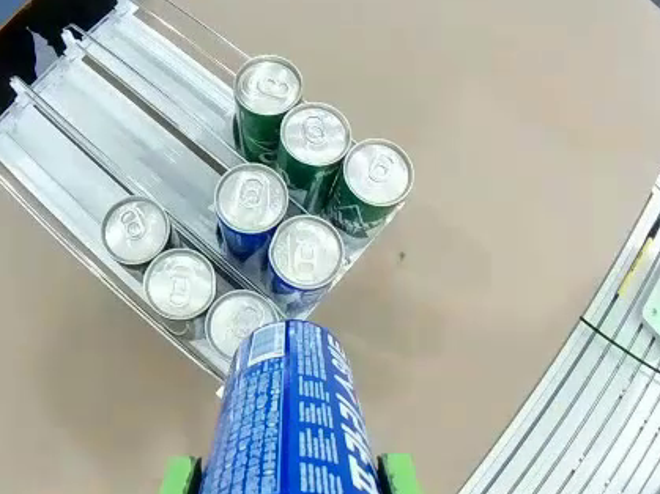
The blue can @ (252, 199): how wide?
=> approximately 0.049 m
